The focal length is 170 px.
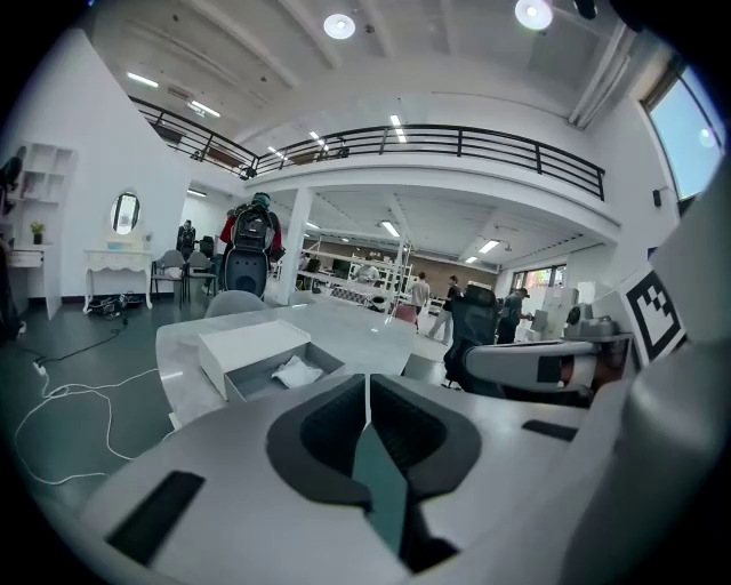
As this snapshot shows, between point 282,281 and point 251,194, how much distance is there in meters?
2.620

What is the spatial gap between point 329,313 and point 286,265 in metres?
2.493

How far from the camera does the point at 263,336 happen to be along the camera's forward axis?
1.272ft

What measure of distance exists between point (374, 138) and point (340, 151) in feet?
2.289

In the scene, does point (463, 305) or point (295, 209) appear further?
point (295, 209)

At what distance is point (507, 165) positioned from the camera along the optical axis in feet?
5.155

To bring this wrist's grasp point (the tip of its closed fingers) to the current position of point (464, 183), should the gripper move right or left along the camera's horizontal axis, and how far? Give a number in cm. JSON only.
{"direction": "right", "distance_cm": 128.5}

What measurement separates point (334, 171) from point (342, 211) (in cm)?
205.0

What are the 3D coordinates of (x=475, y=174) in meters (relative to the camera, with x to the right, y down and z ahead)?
(1.444, -1.556, 1.782)

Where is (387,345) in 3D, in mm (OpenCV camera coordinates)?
(92, 224, 700)

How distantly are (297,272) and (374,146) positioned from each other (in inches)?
105.52

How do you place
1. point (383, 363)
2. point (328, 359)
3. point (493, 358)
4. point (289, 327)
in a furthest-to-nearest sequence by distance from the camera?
point (383, 363) → point (289, 327) → point (328, 359) → point (493, 358)

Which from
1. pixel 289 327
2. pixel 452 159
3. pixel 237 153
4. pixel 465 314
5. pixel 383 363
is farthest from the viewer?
pixel 237 153

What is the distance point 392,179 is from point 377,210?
6.093 ft

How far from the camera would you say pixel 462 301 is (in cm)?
139.0

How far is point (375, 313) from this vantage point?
4.071 ft

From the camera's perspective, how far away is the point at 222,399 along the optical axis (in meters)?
0.238

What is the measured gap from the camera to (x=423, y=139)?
85.71 inches

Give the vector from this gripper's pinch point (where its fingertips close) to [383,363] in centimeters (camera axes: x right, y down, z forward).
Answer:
(4.9, 18.3, 43.2)

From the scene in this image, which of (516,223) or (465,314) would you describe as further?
(516,223)

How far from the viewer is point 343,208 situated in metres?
4.414

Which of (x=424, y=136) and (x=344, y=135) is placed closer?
(x=424, y=136)

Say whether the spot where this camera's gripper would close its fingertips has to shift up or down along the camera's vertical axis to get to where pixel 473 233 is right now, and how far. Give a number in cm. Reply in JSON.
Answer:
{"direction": "up", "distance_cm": 149.8}

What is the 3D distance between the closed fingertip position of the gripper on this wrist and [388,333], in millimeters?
789

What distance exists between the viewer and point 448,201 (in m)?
2.767

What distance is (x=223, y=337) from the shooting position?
31.6 centimetres

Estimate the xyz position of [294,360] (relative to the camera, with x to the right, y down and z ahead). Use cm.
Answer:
(-18.1, 17.3, 40.1)
